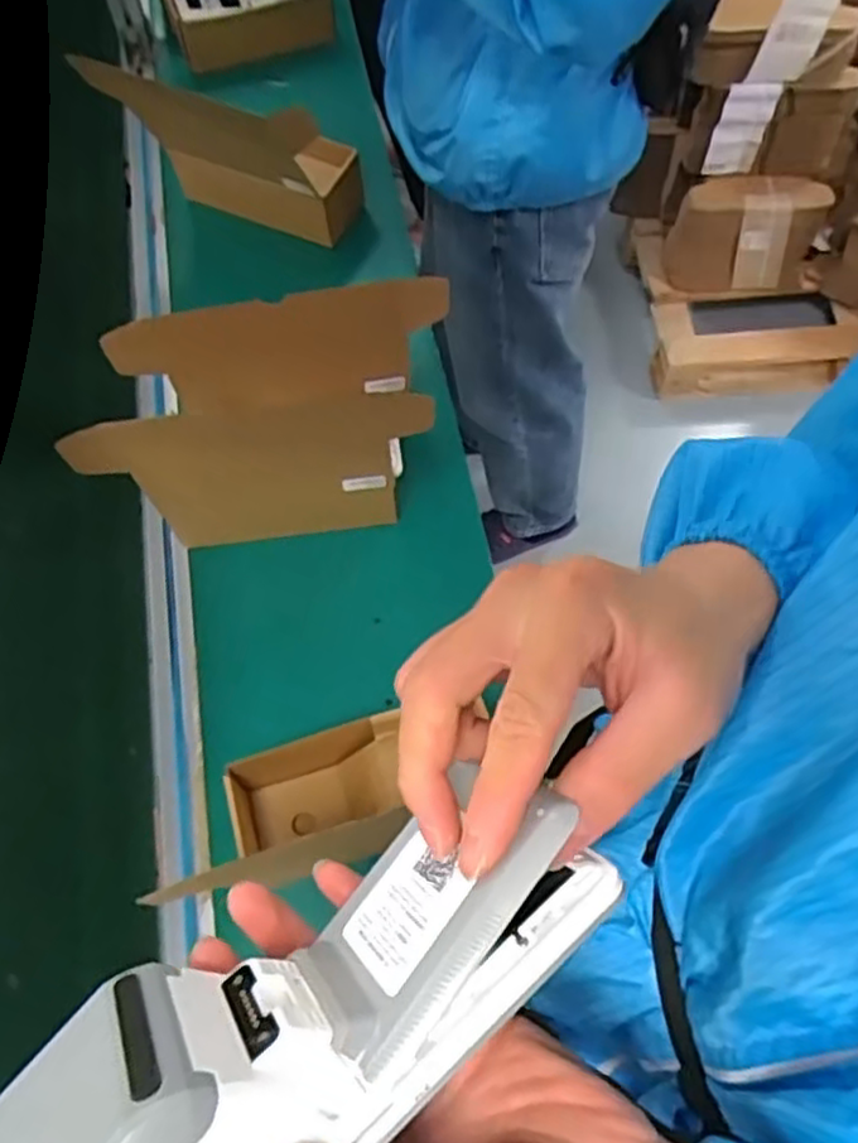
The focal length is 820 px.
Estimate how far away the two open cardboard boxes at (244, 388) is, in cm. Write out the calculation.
Edge pixels: (57, 450), (433, 402)
Real size ≈ 33.9 cm
Apparent size = sqrt((433 - 57)^2 + (450 - 402)^2) = 379 px
Distance from the camera = focal length * real size / apparent size = 820 * 33.9 / 379 = 73.3 cm
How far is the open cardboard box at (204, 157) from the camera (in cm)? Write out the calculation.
Edge pixels: (67, 62), (359, 163)
Real size ≈ 36.2 cm
Apparent size = sqrt((359 - 67)^2 + (163 - 62)^2) = 309 px
Distance from the camera = focal length * real size / apparent size = 820 * 36.2 / 309 = 96.1 cm
